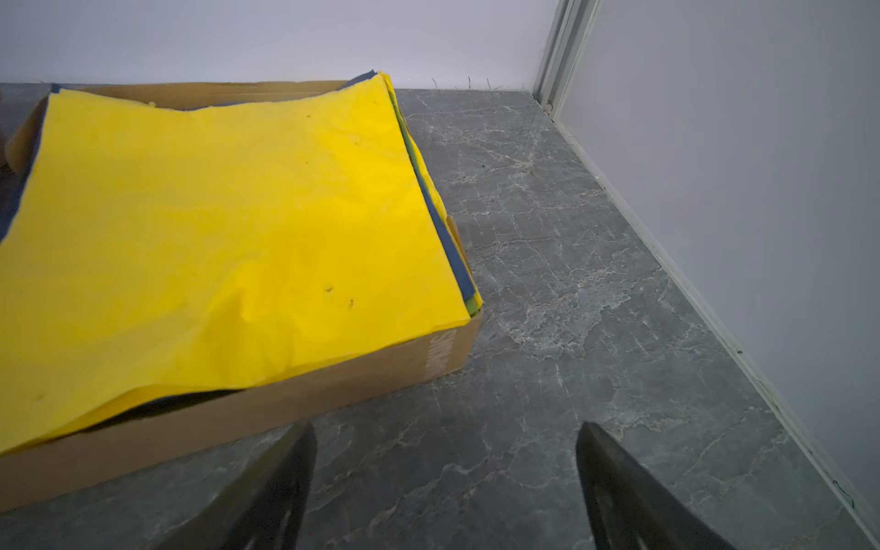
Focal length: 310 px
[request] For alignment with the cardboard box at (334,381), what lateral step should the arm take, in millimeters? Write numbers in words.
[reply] Left forty-five millimetres
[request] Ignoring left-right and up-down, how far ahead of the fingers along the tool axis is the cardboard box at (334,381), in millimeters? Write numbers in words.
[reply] Thirty millimetres
